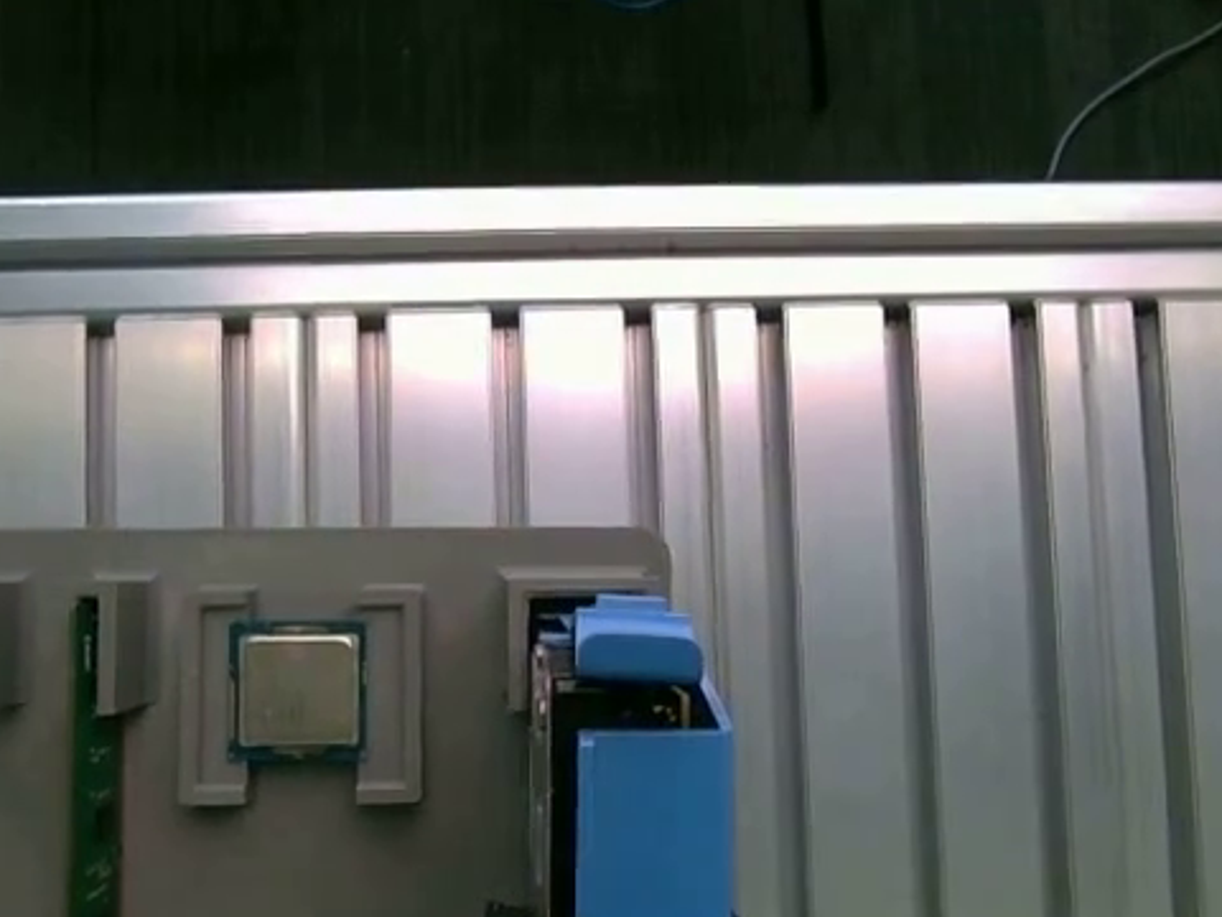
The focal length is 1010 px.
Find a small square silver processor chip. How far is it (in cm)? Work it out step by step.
Position in the image: (296, 678)
Edge pixels: (238, 692), (360, 692)
Span in the image = 360 - 238 = 122 px
Real span ≈ 3.2 cm
Distance = focal length × real span / span in the image = 1010 × 3.2 / 122 = 26.5 cm
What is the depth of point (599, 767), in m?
0.126
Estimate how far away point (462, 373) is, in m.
0.294
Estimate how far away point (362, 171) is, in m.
1.116
